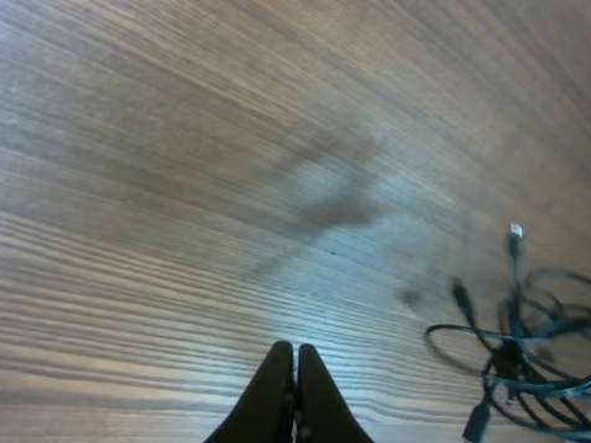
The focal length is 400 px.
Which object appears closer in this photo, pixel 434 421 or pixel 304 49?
pixel 304 49

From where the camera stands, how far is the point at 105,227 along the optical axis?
0.270 meters

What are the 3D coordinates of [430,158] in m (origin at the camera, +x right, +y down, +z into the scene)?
(0.119, -0.056, 0.351)

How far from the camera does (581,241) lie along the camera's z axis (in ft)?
1.624

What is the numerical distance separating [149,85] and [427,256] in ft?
0.969

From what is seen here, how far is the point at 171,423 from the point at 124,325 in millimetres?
121

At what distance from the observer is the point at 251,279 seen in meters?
0.331

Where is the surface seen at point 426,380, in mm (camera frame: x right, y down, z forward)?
(162, 196, 487)

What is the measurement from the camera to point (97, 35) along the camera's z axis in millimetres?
226

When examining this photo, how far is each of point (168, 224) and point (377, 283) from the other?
20.7cm

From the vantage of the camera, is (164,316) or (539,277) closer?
(164,316)

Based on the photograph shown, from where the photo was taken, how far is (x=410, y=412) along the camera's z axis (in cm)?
50.2

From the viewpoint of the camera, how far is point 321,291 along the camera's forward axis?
0.365m

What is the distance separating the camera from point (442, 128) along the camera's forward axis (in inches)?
13.52

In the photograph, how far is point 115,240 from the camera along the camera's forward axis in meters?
0.276

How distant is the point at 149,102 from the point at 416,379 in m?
0.423

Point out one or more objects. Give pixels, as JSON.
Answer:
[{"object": "cables", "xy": [563, 358]}]

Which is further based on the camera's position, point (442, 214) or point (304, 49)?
point (442, 214)
